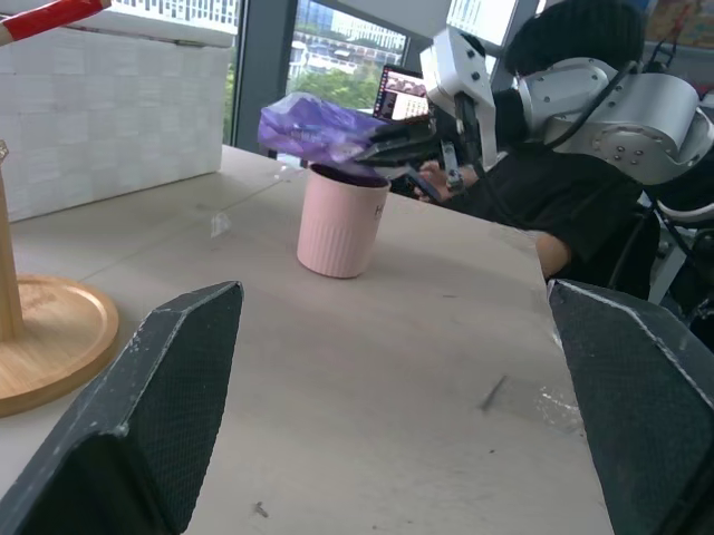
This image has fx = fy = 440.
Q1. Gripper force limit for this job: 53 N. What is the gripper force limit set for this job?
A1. The gripper force limit is 53 N.

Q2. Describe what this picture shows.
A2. A robot arm holds a purple plastic bag at the top of a pink ribbed container on a pale table, with a wooden stand to the left and a person in dark clothes behind.

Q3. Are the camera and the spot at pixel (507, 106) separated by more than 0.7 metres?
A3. no

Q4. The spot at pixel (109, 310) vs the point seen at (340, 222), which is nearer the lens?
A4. spot at pixel (109, 310)

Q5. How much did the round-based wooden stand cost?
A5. The photo can't tell us what the wooden stand cost.

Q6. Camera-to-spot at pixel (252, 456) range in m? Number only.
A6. 0.234

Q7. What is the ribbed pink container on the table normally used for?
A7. Holding trash or small items

